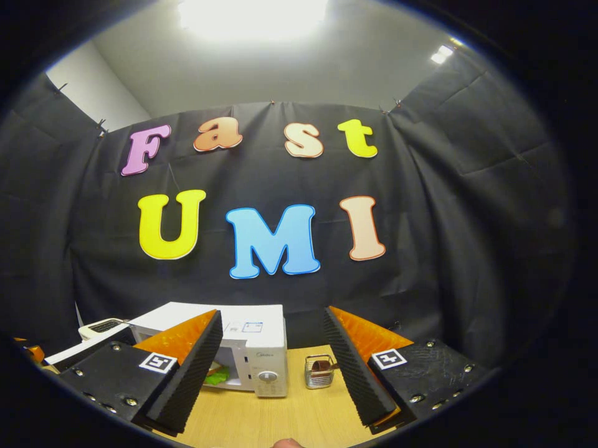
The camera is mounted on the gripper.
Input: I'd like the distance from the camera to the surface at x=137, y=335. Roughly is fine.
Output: I'd say 29 centimeters.
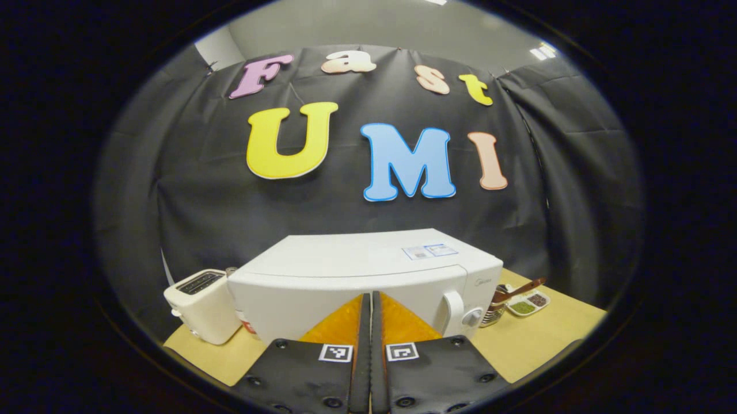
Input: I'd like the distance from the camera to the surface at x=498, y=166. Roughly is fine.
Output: I'd say 72 centimeters.
